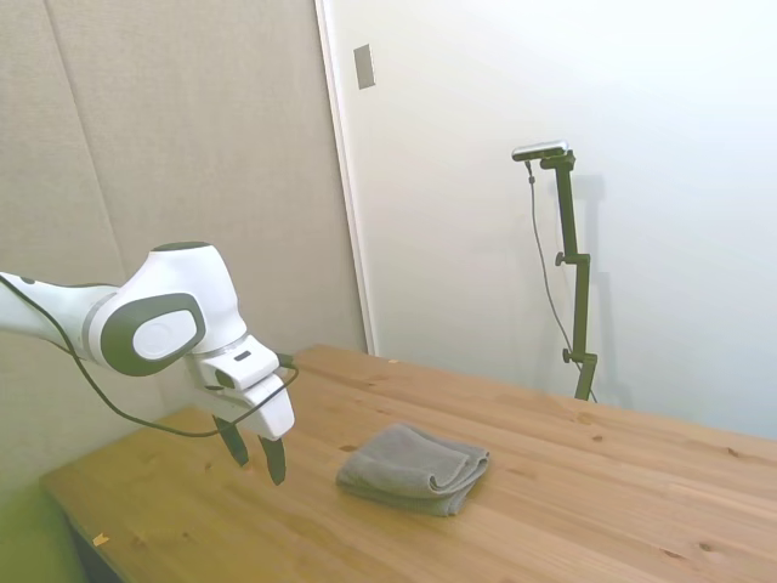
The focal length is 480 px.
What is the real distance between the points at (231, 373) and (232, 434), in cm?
17.7
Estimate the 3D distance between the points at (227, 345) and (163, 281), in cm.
11.2
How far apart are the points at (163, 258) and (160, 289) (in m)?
0.041
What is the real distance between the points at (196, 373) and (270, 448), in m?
0.141
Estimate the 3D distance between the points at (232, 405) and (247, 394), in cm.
7.1
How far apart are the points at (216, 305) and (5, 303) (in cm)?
21.0
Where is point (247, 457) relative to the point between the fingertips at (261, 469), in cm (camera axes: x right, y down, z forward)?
-2.9, -0.8, 2.7
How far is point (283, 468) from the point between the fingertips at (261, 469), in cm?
5.2
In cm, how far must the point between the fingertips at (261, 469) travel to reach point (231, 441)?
6.1
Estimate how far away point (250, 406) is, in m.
0.607
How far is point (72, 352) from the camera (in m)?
0.564
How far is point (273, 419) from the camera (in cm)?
58.9
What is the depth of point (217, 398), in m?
0.655
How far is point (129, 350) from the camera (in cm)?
49.8
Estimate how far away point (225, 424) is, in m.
0.695
